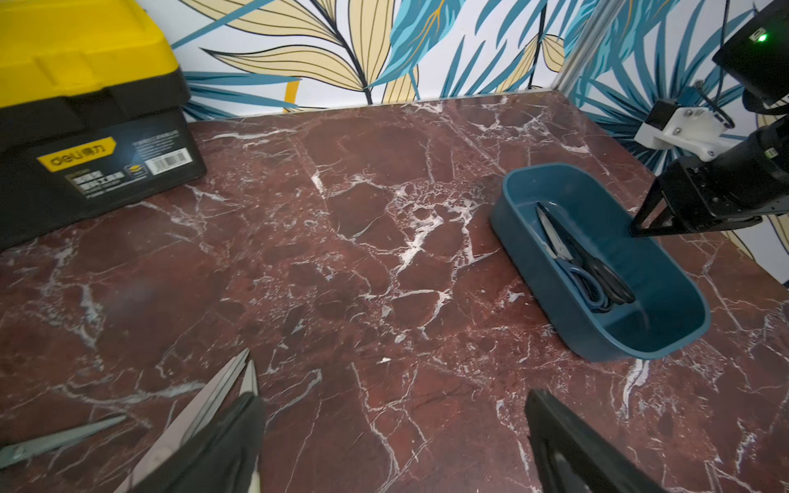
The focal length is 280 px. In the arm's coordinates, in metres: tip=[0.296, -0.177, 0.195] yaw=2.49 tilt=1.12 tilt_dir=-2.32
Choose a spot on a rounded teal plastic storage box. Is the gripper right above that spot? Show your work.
Rounded teal plastic storage box: at (645, 329)
Spot straight below the gripper: (354, 439)
Gap right in the image: about 0.351 m
Gap up in the image: about 0.107 m
Image right, in the arm's axes = (cos(yaw), sin(yaw)) = (cos(2.49), sin(2.49)) = (-0.795, 0.606)
Image up, in the arm's axes = (-sin(yaw), cos(yaw)) = (-0.606, -0.795)
Move = gap right * image right + gap up * image up = 0.351 * (-0.795, 0.606) + 0.107 * (-0.606, -0.795) = (-0.344, 0.128) m
New position = tip + move = (0.296, -0.177) + (-0.344, 0.128) = (-0.048, -0.049) m
Length of the move = sqrt((-0.344)^2 + 0.128^2) = 0.367 m
Lined up (within 0.02 m)? 0.367 >= 0.02, so no
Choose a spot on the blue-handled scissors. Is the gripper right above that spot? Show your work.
Blue-handled scissors: at (584, 281)
Spot straight below the gripper: (354, 439)
Gap right in the image: about 0.276 m
Gap up in the image: about 0.155 m
Image right, in the arm's axes = (cos(yaw), sin(yaw)) = (cos(2.49), sin(2.49)) = (-0.795, 0.606)
Image up, in the arm's axes = (-sin(yaw), cos(yaw)) = (-0.606, -0.795)
Move = gap right * image right + gap up * image up = 0.276 * (-0.795, 0.606) + 0.155 * (-0.606, -0.795) = (-0.313, 0.044) m
New position = tip + move = (0.296, -0.177) + (-0.313, 0.044) = (-0.017, -0.133) m
Length of the move = sqrt((-0.313)^2 + 0.044^2) = 0.316 m
Lined up (within 0.02 m)? 0.316 >= 0.02, so no
